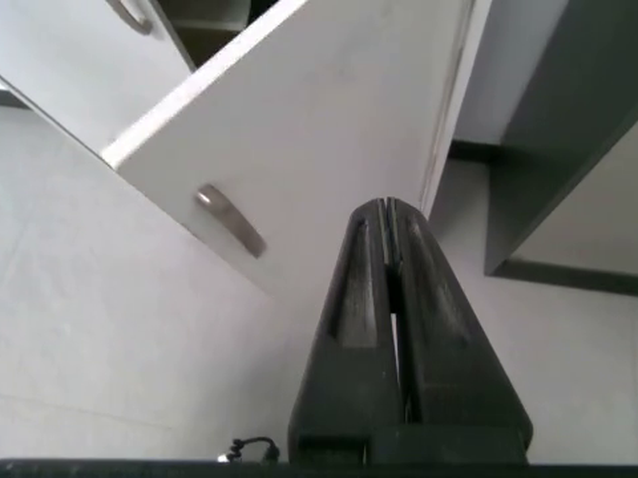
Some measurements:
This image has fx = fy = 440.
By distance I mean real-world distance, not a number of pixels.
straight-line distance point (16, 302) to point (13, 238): 6.9in
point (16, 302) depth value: 45.4in
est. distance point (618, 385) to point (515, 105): 25.0in
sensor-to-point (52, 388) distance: 43.0in
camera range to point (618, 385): 34.0in
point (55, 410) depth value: 42.4in
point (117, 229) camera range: 45.6in
